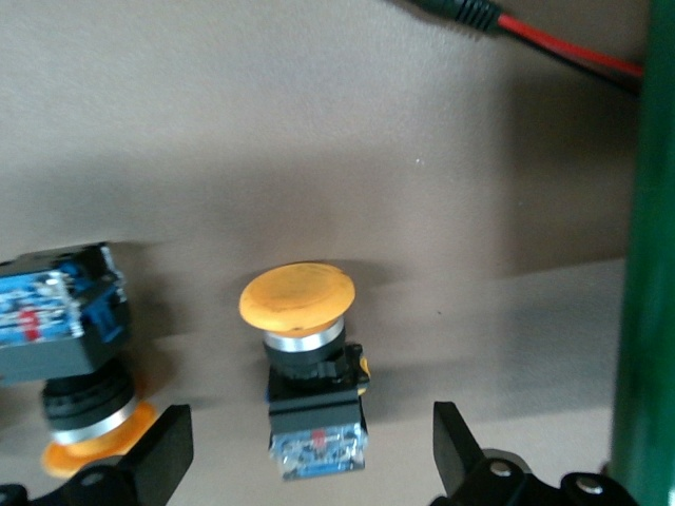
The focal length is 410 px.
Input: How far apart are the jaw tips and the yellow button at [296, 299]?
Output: It's 59 millimetres.
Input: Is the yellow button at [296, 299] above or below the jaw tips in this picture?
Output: The yellow button at [296, 299] appears above the jaw tips in the picture.
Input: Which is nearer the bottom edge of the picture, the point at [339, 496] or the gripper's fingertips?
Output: The point at [339, 496] is closer to the bottom edge than the gripper's fingertips.
